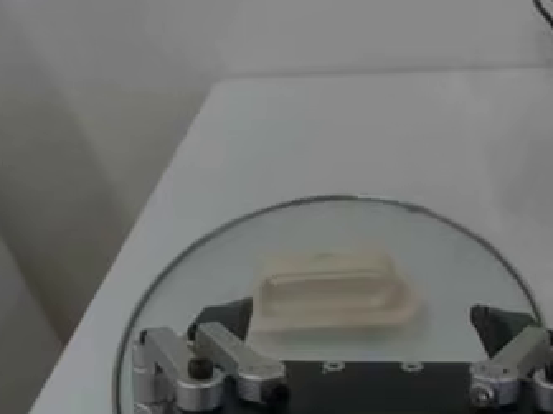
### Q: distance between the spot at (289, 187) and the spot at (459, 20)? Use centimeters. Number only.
31.1

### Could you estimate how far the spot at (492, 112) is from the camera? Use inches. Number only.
22.3

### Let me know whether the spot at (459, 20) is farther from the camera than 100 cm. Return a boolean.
False

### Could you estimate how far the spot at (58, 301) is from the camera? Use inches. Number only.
39.7

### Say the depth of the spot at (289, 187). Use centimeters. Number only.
50.4

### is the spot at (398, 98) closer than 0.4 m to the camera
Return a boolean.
False

